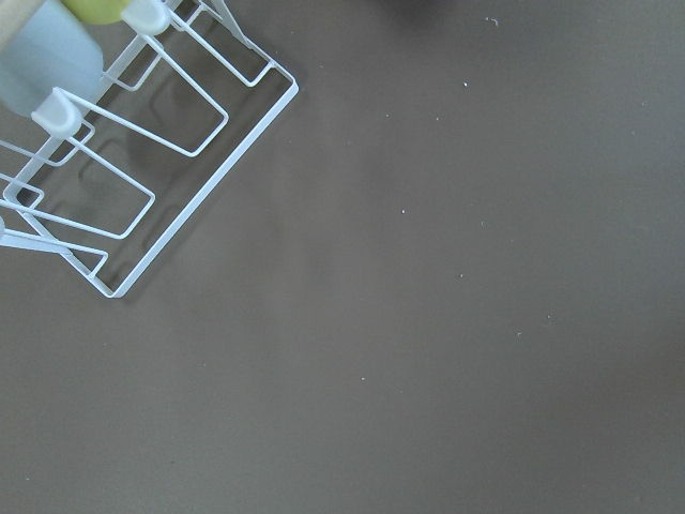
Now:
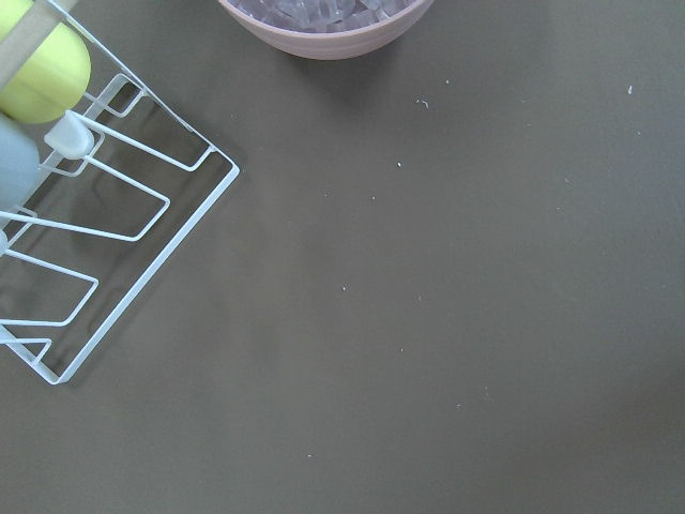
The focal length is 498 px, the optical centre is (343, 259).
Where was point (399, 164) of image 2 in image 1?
[466, 84]
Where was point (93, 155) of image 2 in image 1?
[151, 71]
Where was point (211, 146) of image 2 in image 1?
[271, 61]
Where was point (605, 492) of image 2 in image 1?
[668, 426]
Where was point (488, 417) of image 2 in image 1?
[549, 345]
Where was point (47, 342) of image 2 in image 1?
[104, 255]
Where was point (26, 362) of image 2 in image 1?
[82, 275]
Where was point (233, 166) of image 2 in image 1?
[293, 83]
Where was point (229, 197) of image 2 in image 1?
[288, 115]
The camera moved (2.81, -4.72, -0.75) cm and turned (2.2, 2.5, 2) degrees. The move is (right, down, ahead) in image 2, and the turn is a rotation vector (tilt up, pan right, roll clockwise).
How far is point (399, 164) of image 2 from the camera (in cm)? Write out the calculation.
In image 1: (466, 84)
Lens distortion: small
With the camera's turn undone = (466, 84) rotated by (-2.2, -2.5, -2) degrees = (436, 103)
Shift in y = 103 − 164 = -61 px
Pixels from centre = 103 − 259 = -156 px
Depth = (focal length × move down − pixels from centre × move ahead) ÷ shift = (498 × (-4.72) − (-156) × (-0.75)) ÷ (-61) = (-2350.56 − 117) ÷ (-61) = -2467.56 ÷ (-61) = 40.5 cm
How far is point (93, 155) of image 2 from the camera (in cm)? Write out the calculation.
In image 1: (151, 71)
Lens distortion: small
With the camera's turn undone = (151, 71) rotated by (-2.2, -2.5, -2) degrees = (122, 97)
Shift in y = 97 − 155 = -58 px
Pixels from centre = 97 − 259 = -162 px
Depth = (focal length × move down − pixels from centre × move ahead) ÷ shift = (498 × (-4.72) − (-162) × (-0.75)) ÷ (-58) = (-2350.56 − 121.5) ÷ (-58) = -2472.06 ÷ (-58) = 42.6 cm
